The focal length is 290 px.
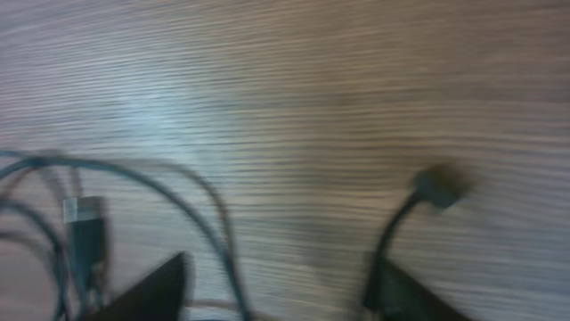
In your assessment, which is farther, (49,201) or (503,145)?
(49,201)

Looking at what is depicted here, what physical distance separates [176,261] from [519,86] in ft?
0.436

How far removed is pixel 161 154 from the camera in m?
0.151

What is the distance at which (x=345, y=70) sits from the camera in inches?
4.87

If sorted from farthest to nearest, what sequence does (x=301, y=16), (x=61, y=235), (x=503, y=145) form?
(x=61, y=235) > (x=301, y=16) > (x=503, y=145)

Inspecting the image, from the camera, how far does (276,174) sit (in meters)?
0.134

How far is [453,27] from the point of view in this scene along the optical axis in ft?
0.366

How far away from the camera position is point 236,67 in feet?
0.452

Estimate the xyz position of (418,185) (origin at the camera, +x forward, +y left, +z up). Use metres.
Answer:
(0.117, -0.055, -0.011)

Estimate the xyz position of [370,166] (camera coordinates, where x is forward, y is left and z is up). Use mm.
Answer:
(122, -37, -3)

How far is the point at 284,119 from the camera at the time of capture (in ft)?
0.433

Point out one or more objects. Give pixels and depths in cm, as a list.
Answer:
- metal-tipped plug (82,218): 16.8 cm
- dark plug (438,186): 11.4 cm

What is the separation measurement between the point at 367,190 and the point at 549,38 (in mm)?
85

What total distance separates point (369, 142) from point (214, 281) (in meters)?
0.101

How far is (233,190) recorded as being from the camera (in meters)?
0.140

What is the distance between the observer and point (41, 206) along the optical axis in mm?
177

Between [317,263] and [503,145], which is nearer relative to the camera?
[503,145]

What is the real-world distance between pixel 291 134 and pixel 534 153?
93mm
